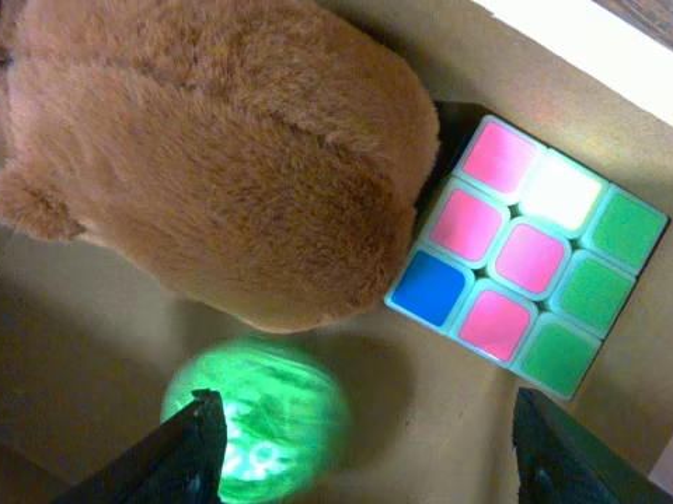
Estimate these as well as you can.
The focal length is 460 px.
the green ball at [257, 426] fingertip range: 0.07 meters
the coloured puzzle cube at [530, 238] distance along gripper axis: 0.03 meters
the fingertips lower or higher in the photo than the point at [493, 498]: higher
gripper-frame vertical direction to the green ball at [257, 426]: down
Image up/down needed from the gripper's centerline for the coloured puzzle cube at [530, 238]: up
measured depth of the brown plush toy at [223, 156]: 0.07 meters
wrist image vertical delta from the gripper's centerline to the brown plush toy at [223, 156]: 0.05 meters up
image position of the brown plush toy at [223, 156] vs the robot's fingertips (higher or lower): higher
